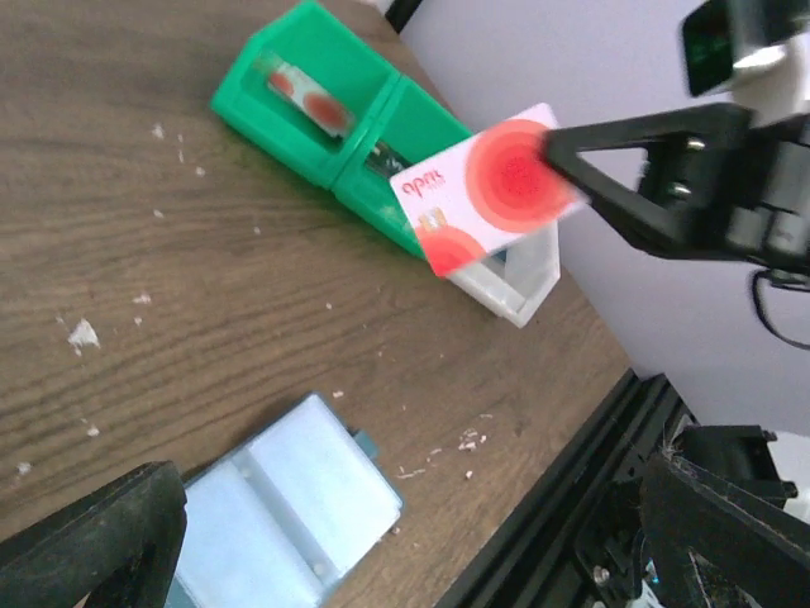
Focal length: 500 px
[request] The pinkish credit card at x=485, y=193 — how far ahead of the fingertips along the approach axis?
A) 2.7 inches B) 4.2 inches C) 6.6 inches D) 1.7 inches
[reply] C)
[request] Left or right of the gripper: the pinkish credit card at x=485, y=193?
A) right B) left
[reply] A)
